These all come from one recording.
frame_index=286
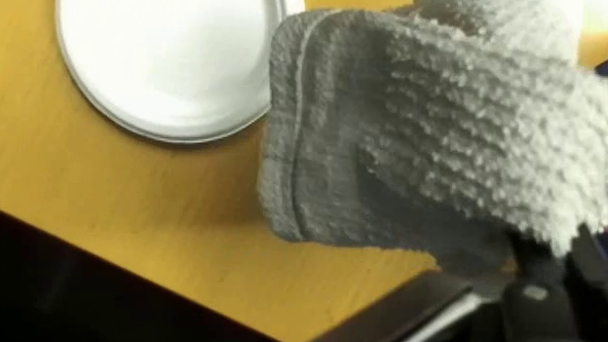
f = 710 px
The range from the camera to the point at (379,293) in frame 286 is 0.557 meters.
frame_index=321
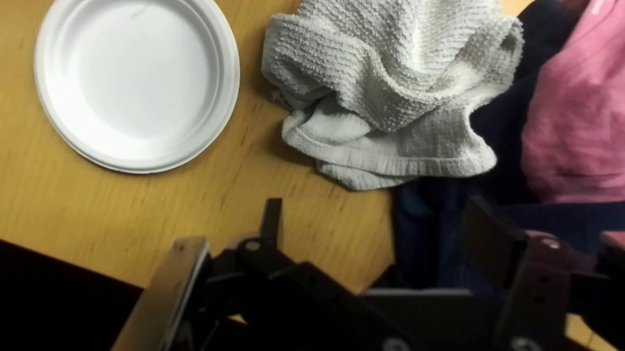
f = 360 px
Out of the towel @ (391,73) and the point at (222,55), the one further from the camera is the point at (222,55).
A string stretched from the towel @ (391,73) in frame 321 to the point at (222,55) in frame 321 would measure 0.148 meters.
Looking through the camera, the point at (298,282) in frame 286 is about 0.563 meters away.
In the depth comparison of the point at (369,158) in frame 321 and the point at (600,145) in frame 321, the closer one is the point at (600,145) in frame 321.
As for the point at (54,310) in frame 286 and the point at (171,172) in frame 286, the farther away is the point at (54,310) in frame 286.
